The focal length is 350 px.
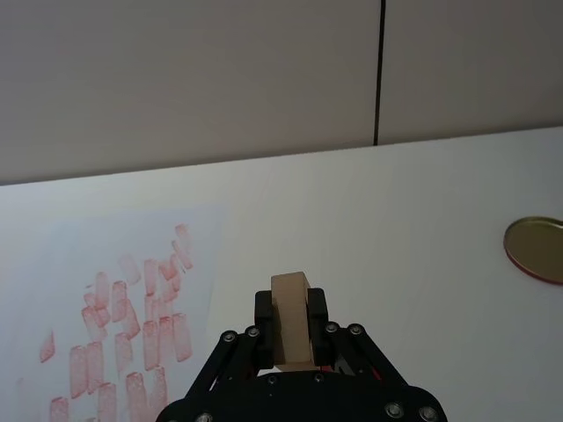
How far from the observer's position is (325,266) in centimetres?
29.9

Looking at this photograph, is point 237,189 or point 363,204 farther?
point 237,189

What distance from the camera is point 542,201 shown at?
0.31 m

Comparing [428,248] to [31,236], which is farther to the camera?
[31,236]

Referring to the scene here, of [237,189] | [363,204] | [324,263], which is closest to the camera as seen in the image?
[324,263]

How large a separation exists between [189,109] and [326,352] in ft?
0.98

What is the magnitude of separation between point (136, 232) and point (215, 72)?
0.589 feet

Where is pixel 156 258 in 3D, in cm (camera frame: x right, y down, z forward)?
(-11.9, 4.5, 33.1)

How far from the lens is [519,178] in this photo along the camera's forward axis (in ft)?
1.08

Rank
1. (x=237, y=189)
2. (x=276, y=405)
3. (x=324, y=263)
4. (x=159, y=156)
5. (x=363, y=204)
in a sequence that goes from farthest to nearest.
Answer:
(x=159, y=156)
(x=237, y=189)
(x=363, y=204)
(x=324, y=263)
(x=276, y=405)

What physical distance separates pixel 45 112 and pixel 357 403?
0.42 metres

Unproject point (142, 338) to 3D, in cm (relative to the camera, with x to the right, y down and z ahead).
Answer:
(-11.3, 10.4, 28.1)

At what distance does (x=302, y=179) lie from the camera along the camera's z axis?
370 mm

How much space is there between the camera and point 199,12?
29.4 centimetres

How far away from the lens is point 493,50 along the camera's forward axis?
1.017 ft

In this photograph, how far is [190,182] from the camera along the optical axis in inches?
15.50

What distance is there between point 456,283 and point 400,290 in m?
0.04

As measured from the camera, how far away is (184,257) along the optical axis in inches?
12.89

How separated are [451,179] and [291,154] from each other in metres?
0.17

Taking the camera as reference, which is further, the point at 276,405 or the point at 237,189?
the point at 237,189

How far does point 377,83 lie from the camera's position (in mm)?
339

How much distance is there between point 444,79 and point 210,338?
1.043 feet

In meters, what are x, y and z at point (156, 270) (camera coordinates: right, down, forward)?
(-0.116, 0.055, 0.322)
